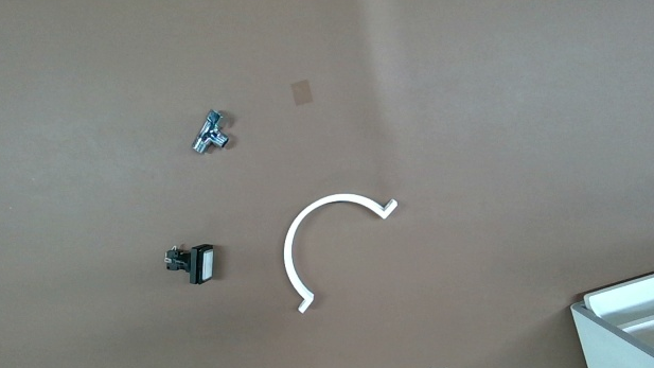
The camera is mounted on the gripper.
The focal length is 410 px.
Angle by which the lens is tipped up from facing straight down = 3 deg
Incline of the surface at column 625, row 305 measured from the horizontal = 3 deg
